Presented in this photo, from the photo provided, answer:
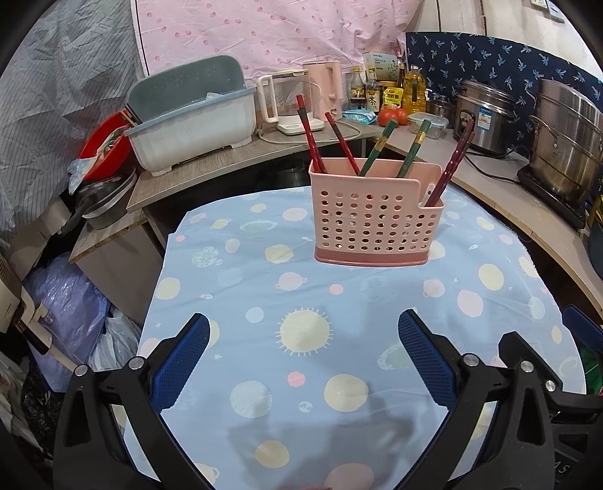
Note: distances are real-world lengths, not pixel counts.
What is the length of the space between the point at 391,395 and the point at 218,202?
528 millimetres

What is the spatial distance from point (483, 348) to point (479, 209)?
1.199 feet

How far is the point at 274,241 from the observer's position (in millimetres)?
406

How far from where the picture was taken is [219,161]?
0.59m

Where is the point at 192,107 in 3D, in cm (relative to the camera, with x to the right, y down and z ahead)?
(-29.1, -36.3, 48.7)

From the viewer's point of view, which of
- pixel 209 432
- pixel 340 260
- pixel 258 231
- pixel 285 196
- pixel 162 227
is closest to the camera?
pixel 209 432

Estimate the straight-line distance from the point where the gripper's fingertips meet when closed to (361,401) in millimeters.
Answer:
164

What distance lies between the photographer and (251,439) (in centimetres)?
17.6

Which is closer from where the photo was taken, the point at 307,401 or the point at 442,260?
the point at 307,401

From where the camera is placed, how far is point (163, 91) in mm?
562

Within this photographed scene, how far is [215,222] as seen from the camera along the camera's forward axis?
0.47m

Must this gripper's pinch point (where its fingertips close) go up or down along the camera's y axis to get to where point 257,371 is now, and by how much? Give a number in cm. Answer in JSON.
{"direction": "down", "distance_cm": 11.3}

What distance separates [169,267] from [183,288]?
0.07 metres

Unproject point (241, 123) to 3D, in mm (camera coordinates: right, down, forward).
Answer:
(-177, -355, 599)

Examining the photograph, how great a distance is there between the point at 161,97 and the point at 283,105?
52.2 cm

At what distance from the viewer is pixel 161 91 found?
55.8 centimetres

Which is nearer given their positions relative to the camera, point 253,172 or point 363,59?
point 253,172

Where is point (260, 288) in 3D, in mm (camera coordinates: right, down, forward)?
(-60, 63, 331)

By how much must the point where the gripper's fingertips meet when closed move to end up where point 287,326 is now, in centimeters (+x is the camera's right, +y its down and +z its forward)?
(-1.8, 6.9, 15.2)

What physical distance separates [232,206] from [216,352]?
344 mm

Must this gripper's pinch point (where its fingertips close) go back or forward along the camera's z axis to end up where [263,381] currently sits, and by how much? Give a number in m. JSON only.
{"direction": "forward", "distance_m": 0.099}

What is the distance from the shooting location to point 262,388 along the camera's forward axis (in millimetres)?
223

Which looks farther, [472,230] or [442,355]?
[472,230]

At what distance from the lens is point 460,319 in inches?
9.95

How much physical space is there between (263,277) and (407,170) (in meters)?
0.26

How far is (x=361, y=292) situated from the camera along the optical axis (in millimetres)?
310

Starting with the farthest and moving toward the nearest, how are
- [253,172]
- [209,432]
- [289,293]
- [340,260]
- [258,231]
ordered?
[253,172] → [258,231] → [340,260] → [289,293] → [209,432]
